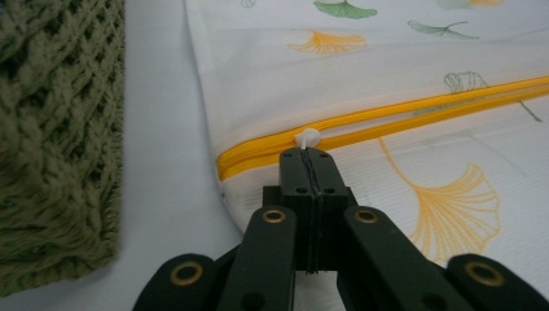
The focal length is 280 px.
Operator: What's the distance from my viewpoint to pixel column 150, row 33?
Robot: About 18.5 cm
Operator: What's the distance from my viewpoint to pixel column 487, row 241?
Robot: About 11.1 cm
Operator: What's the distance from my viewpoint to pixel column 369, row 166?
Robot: About 12.9 cm
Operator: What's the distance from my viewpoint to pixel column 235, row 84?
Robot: About 15.7 cm
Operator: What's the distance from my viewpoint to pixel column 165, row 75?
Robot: About 15.8 cm
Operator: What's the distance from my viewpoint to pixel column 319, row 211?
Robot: About 7.6 cm
